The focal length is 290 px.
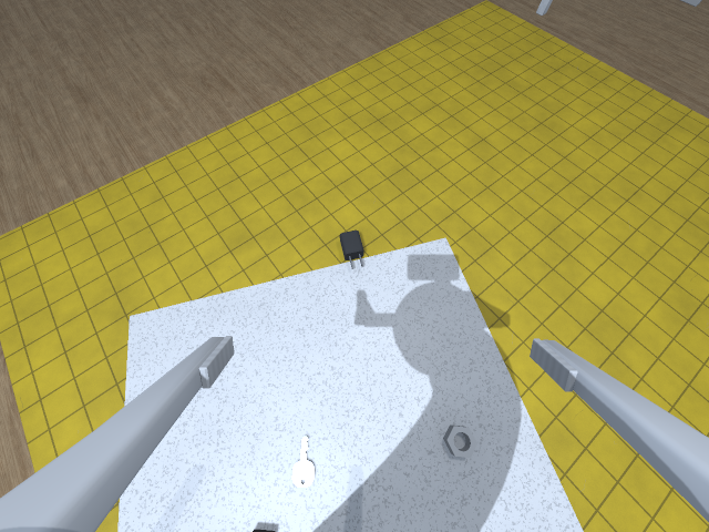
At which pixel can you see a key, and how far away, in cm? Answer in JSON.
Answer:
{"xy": [304, 468], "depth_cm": 27.9}

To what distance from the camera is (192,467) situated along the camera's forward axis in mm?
283

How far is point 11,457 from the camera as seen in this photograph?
890 mm

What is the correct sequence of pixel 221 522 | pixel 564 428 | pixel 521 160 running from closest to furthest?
pixel 221 522, pixel 564 428, pixel 521 160

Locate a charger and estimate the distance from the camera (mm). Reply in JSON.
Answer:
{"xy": [351, 246], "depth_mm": 359}

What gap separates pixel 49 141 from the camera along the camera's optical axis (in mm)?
1451

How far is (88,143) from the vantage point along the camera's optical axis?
4.738 ft

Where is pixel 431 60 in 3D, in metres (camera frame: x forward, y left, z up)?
(0.556, -0.149, 0.399)

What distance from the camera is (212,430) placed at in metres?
0.30

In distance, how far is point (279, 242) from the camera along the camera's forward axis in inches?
15.30

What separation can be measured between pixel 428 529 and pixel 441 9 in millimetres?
2674

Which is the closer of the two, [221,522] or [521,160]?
[221,522]

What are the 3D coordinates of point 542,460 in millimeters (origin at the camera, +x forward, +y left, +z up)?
(285, -187, -193)

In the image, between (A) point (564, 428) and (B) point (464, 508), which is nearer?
(B) point (464, 508)

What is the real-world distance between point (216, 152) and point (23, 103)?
2.07 meters

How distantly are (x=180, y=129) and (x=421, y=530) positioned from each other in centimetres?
182.7

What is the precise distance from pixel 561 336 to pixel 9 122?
251.5 cm

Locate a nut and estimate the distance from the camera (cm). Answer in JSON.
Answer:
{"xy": [469, 441], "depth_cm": 28.3}

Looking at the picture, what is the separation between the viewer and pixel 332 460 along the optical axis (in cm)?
28.5

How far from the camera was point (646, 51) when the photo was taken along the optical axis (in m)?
1.76
